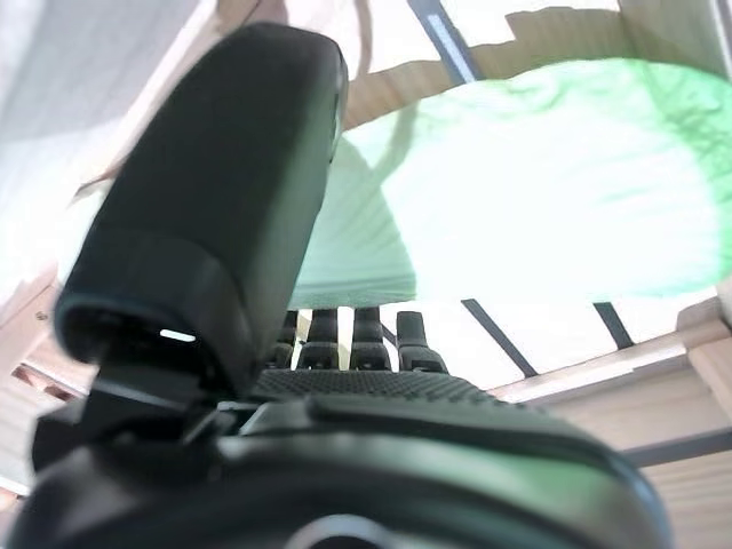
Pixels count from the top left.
viewer distance to point (134, 414) ... 0.052 metres
point (555, 37) distance from viewpoint ... 0.156 metres
point (518, 48) to point (555, 37) straight line ... 0.015 metres
real distance point (154, 419) to point (563, 25) ... 0.212 metres
